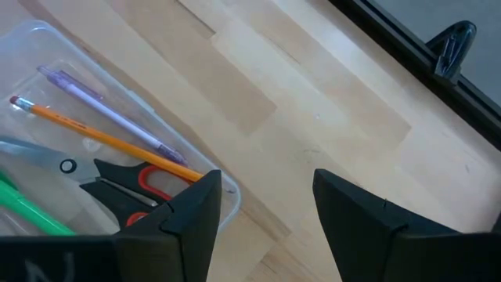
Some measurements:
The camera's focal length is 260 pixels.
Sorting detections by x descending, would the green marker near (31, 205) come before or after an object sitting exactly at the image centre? After.
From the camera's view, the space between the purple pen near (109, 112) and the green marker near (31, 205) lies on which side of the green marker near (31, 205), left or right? Right.
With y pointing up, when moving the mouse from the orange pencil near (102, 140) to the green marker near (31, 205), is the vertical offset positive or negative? Negative.
